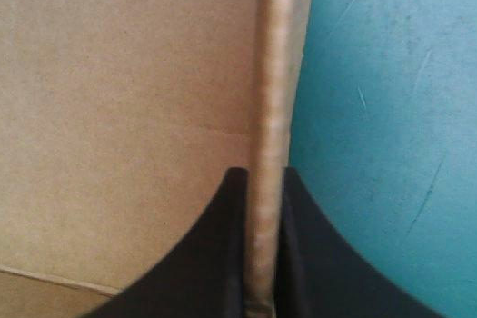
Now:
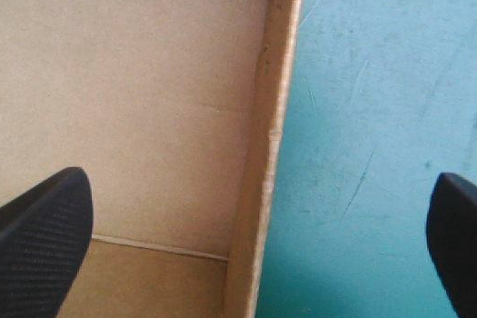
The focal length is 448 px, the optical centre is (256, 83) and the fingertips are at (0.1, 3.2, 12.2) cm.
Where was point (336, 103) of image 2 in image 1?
[393, 104]
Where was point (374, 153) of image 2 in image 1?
[444, 162]
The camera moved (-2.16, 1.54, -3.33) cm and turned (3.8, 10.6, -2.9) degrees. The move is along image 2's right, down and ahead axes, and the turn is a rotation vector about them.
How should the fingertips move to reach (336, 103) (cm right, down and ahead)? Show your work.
In image 1: (393, 104)
Lens distortion: small
Corrected for the turn = (393, 104) rotated by (-3.8, -10.6, 2.9) degrees = (305, 137)
Disparity in y = 137 − 103 = 34 px
Pixels from centre = 137 − 83 = 54 px
Depth = (focal length × move down − pixels from centre × move ahead) / disparity = (448 × 1.54 − 54 × (-3.33)) / 34 = (689.92 − (-179.82)) / 34 = 869.74 / 34 = 25.6 cm
Right of the camera = (x − centre x) × depth / focal length = (336 − 256) × 25.6 / 448 = 4.6 cm
Down from the camera = (y − centre y) × depth / focal length = (103 − 83) × 25.6 / 448 = 1.1 cm
From the fingertips = (right, down, depth) − fingertips = (4.6, 1.1, 25.6) − (0.1, 3.2, 12.2) = (4.5, -2.1, 13.4) cm
Between the fingers? no
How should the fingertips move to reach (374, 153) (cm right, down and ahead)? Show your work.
In image 1: (444, 162)
Lens distortion: small
Corrected for the turn = (444, 162) rotated by (-3.8, -10.6, 2.9) degrees = (350, 195)
Disparity in y = 195 − 153 = 42 px
Pixels from centre = 195 − 83 = 112 px
Depth = (focal length × move down − pixels from centre × move ahead) / disparity = (448 × 1.54 − 112 × (-3.33)) / 42 = (689.92 − (-372.96)) / 42 = 1062.88 / 42 = 25.3 cm
Right of the camera = (x − centre x) × depth / focal length = (374 − 256) × 25.3 / 448 = 6.7 cm
Down from the camera = (y − centre y) × depth / focal length = (153 − 83) × 25.3 / 448 = 4.0 cm
From the fingertips = (right, down, depth) − fingertips = (6.7, 4.0, 25.3) − (0.1, 3.2, 12.2) = (6.6, 0.8, 13.1) cm
Between the fingers? no
